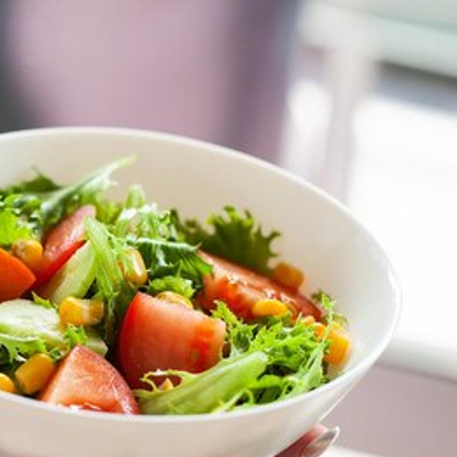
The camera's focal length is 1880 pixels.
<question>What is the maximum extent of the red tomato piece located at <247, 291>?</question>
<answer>I'd say 4.4cm.</answer>
